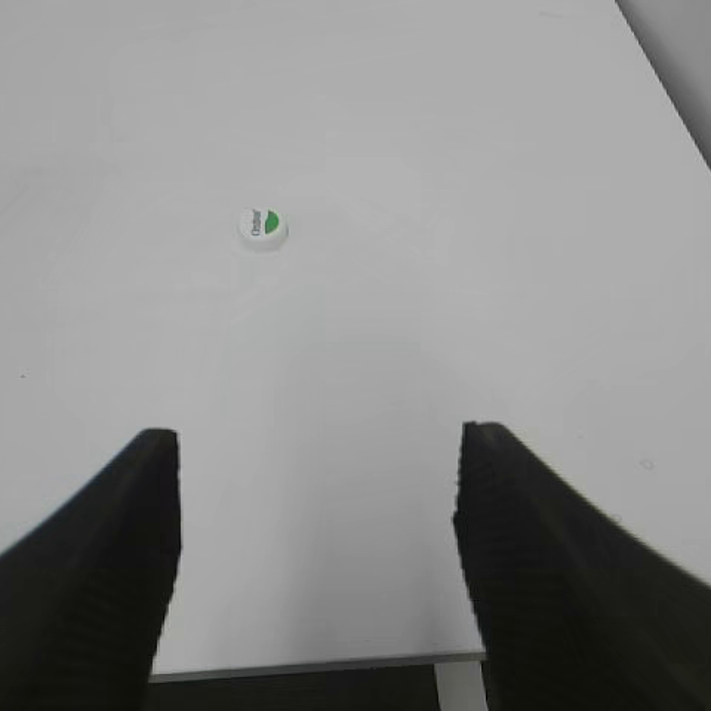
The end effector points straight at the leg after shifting 6 centimetres right and 21 centimetres down.
